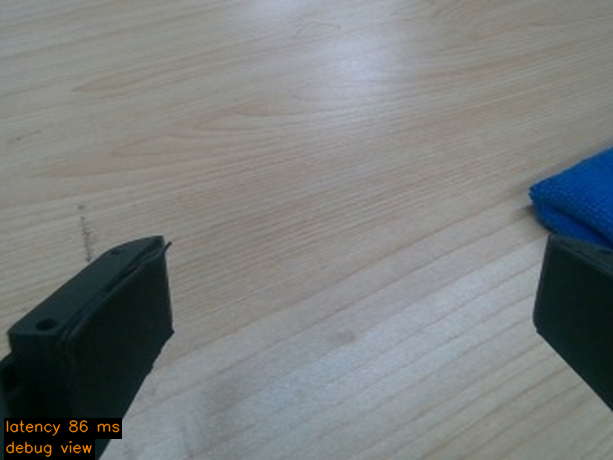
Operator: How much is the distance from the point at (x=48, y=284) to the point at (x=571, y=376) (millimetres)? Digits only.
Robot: 188
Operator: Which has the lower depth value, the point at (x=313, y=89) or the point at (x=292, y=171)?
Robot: point at (x=292, y=171)
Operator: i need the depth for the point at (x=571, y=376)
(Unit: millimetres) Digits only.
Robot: 139
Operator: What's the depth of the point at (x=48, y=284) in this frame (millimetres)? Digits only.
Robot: 153
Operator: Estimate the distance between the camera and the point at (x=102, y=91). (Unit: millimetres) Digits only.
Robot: 216
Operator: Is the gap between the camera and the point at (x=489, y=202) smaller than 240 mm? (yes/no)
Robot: Yes
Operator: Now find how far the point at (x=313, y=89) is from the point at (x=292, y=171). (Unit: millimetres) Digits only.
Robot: 60
